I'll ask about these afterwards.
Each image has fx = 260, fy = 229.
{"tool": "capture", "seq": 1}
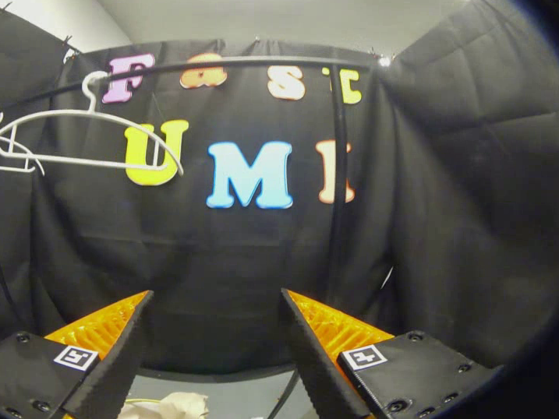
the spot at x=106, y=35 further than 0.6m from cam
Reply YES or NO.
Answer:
YES.
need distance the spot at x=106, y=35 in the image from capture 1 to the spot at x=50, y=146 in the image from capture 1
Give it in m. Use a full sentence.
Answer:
A string stretched from the spot at x=106, y=35 in the image from capture 1 to the spot at x=50, y=146 in the image from capture 1 would measure 1.923m.
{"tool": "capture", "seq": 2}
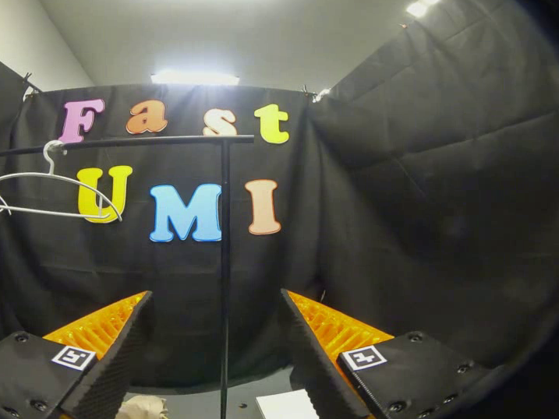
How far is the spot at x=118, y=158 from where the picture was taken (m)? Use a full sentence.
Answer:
In camera coordinates, the spot at x=118, y=158 has a depth of 0.990m.
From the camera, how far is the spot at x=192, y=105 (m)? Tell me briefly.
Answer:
The camera is separated from the spot at x=192, y=105 by 1.171m.
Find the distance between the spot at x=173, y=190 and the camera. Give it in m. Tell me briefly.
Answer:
The spot at x=173, y=190 sits 1.037m from the camera.
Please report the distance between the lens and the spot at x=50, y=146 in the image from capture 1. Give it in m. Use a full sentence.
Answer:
Looking through the camera, the spot at x=50, y=146 in the image from capture 1 is about 0.784m away.
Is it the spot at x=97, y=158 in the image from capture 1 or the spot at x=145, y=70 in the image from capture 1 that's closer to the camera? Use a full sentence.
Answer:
Comparing the spot at x=97, y=158 in the image from capture 1 and the spot at x=145, y=70 in the image from capture 1, the smaller distance from the camera belongs to the spot at x=145, y=70 in the image from capture 1.
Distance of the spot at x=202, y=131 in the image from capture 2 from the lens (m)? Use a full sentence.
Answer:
Measured from the camera, the spot at x=202, y=131 in the image from capture 2 is 1.154m away.
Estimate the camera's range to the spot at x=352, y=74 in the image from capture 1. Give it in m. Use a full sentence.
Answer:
The scene depth at the spot at x=352, y=74 in the image from capture 1 is 1.038m.
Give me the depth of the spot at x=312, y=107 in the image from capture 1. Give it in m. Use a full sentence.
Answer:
The scene depth at the spot at x=312, y=107 in the image from capture 1 is 1.008m.
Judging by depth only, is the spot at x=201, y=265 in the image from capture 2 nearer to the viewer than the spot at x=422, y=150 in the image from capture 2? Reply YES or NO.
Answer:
NO.
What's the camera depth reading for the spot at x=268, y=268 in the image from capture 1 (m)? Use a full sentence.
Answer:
The range from the camera to the spot at x=268, y=268 in the image from capture 1 is 0.947m.
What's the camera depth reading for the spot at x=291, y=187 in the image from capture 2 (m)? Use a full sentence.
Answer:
The spot at x=291, y=187 in the image from capture 2 appears at a camera distance of 1.215m.
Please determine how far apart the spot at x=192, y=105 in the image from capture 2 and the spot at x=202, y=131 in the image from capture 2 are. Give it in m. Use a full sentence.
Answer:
A straight line from the spot at x=192, y=105 in the image from capture 2 to the spot at x=202, y=131 in the image from capture 2 would be 0.203m long.
